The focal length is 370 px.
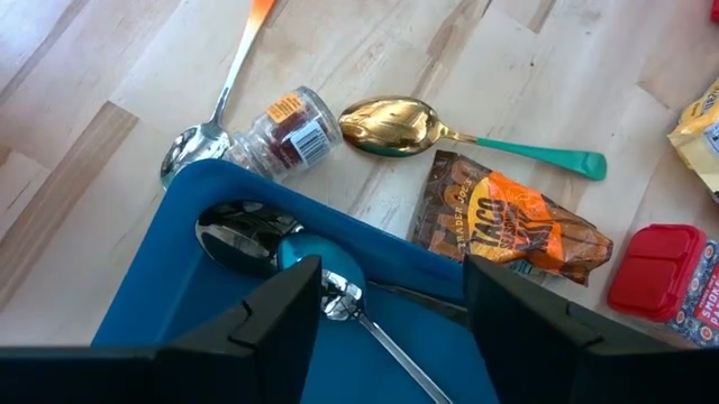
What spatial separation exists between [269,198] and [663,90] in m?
0.316

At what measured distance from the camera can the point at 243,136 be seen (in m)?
0.199

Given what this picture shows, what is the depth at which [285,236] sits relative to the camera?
195mm

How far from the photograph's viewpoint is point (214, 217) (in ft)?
0.583

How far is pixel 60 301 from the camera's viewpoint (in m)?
0.207

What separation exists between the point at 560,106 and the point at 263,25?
220 mm

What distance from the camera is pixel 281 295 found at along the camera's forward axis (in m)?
0.077

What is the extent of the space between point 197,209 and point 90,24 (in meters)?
0.155

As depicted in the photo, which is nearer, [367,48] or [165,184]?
[165,184]

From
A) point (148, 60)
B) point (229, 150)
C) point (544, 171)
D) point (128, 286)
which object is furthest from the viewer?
point (544, 171)

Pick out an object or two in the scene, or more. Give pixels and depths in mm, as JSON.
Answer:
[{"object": "spoon", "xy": [264, 238], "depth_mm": 187}, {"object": "taco seasoning packet", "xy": [511, 226], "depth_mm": 231}, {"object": "teal handle", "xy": [539, 153], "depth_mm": 251}]

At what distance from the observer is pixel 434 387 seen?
0.233 meters

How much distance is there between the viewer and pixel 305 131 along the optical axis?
7.73 inches

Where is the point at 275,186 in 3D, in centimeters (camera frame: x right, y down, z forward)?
(-3.9, -0.8, 16.2)

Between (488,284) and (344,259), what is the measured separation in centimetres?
12.2

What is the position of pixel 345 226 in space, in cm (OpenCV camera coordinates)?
(-0.9, 1.0, 18.4)

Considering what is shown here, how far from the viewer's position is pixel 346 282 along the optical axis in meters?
0.200

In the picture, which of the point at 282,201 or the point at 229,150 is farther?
the point at 229,150
